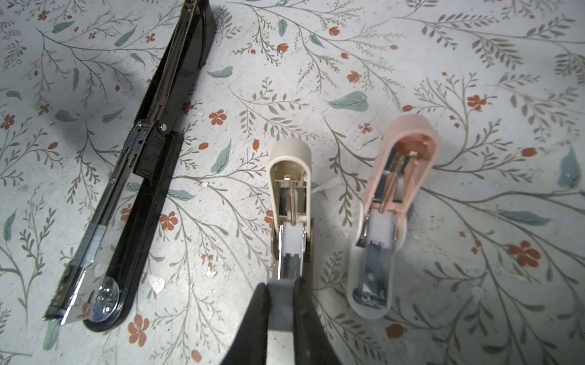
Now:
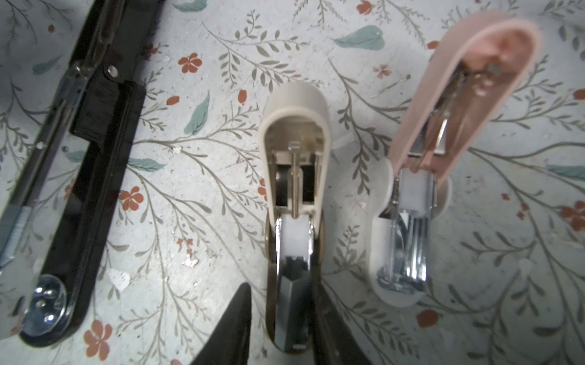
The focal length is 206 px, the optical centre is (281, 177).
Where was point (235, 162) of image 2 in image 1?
[248, 196]
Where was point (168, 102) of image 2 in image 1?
[200, 147]
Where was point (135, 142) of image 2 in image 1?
[174, 177]
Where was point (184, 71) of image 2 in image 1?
[213, 123]
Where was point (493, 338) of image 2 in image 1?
[448, 352]
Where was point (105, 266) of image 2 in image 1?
[146, 272]
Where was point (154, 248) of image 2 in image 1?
[183, 260]
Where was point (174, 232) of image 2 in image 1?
[199, 249]
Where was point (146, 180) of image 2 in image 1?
[180, 207]
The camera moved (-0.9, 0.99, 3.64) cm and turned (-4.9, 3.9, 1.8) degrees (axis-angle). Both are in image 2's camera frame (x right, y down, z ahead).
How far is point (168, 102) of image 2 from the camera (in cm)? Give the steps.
Match in image 1: (200, 147)
Lens distortion: small
With the camera's turn undone = (200, 147) rotated by (4.9, -3.9, -1.8) degrees = (181, 130)
Shift in y = 130 − 102 = 28 px
Pixels from centre = 130 − 177 = -47 px
Depth = (focal length × move down − pixels from centre × move ahead) / shift = (206 × 0.99 − (-47) × 3.64) / 28 = (203.94 − (-171.08)) / 28 = 375.02 / 28 = 13.4 cm
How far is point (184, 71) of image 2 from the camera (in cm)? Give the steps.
Match in image 1: (213, 123)
Lens distortion: small, but non-square pixels can throw off triangulation
Estimated depth ≈ 14.7 cm
